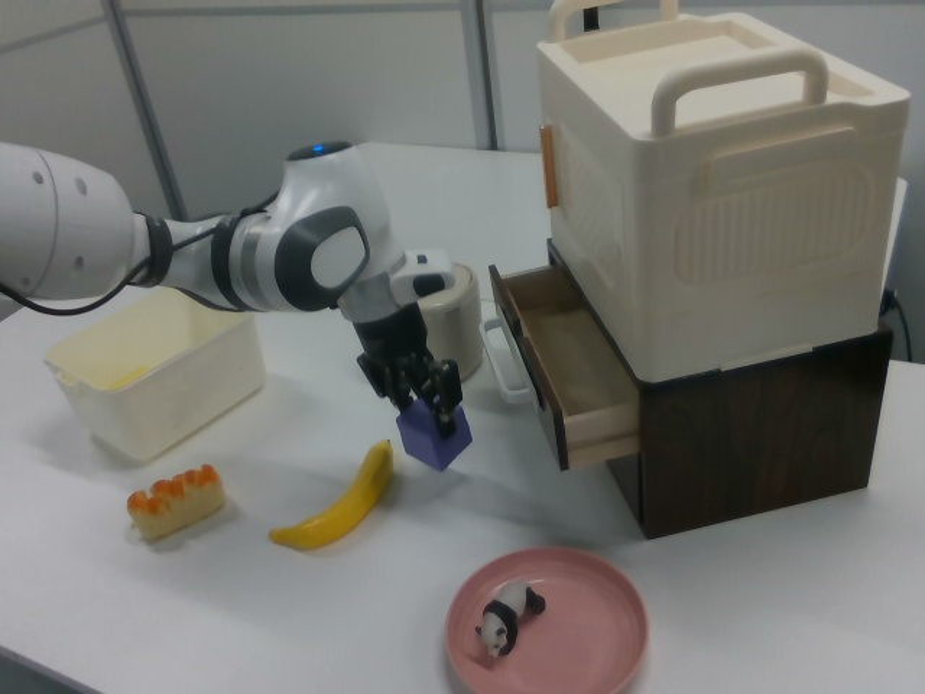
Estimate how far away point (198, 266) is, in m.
0.843
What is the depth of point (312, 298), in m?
0.810
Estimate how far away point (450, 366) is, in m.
0.947
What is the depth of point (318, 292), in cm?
80.8
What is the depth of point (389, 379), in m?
0.994
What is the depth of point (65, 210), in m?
0.602
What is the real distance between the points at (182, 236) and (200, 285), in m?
0.050
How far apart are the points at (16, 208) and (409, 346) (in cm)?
44.1
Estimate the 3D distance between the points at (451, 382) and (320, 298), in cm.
20.5
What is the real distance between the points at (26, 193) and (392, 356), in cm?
42.9
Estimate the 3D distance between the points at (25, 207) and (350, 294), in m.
0.361
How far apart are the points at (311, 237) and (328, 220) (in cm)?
2.9
